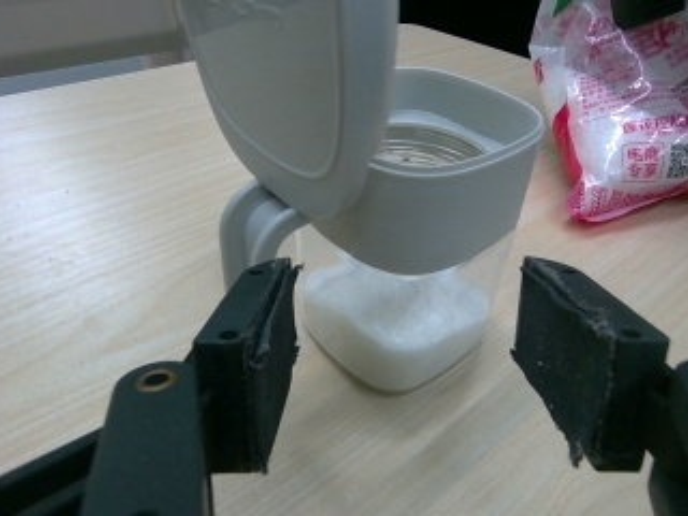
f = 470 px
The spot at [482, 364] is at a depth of 20.3 cm.
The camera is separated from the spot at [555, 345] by 8.6 cm.
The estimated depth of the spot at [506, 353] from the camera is 20.8 cm.
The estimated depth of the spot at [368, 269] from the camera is 15.0 cm.
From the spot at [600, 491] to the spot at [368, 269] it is 11.6 cm.
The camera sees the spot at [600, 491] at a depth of 16.1 cm.
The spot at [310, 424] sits 18.1 cm from the camera.
